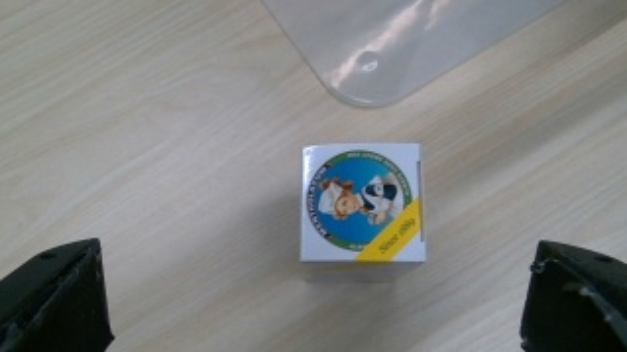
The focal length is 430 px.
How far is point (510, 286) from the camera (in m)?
0.204
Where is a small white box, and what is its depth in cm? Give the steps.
Position in the image: (362, 191)
Endpoints: (303, 212), (421, 212)
Size in pixels = 421 − 303 = 118 px
Actual size ≈ 4.2 cm
Distance = focal length × actual size / size in pixels = 430 × 4.2 / 118 = 15.3 cm
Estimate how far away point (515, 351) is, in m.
0.198
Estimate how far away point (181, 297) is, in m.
0.220
